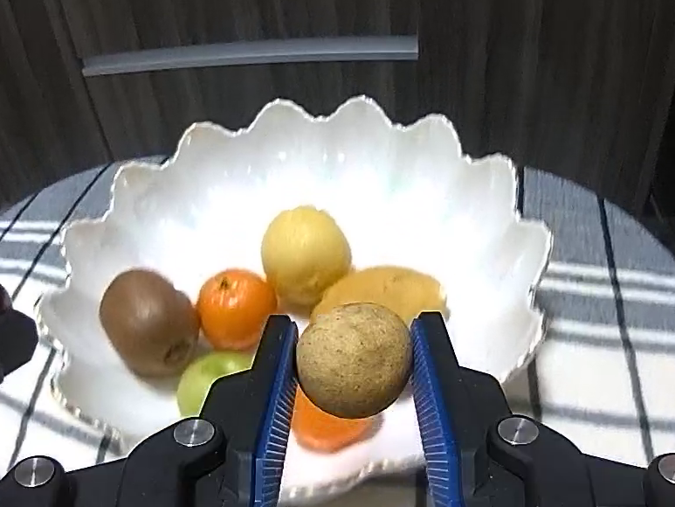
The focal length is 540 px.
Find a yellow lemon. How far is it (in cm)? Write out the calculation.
Position in the image: (306, 256)
Opposite edges: (271, 285), (335, 221)
Span in the image = √((335 - 271)² + (285 - 221)²) = 91 px
Physical span ≈ 5.2 cm
Depth = focal length × physical span / span in the image = 540 × 5.2 / 91 = 30.9 cm
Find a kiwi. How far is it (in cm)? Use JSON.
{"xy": [148, 323], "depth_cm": 26.3}
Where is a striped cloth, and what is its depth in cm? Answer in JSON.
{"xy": [607, 339], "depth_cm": 29.0}
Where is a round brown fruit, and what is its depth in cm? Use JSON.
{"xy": [355, 358], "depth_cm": 10.1}
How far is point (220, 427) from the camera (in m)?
0.076
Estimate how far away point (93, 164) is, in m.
1.005
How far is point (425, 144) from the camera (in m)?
0.362
